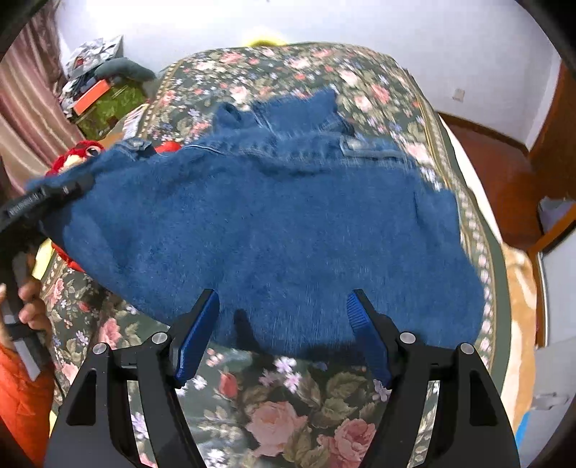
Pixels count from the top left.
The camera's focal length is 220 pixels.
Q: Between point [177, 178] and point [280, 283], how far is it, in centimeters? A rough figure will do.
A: 16
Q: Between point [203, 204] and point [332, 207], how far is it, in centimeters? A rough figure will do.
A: 12
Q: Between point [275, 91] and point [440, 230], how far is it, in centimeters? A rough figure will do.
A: 41
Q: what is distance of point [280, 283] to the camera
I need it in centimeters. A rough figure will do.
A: 16
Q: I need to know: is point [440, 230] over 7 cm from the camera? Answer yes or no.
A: yes
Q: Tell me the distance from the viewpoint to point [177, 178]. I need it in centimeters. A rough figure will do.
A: 22
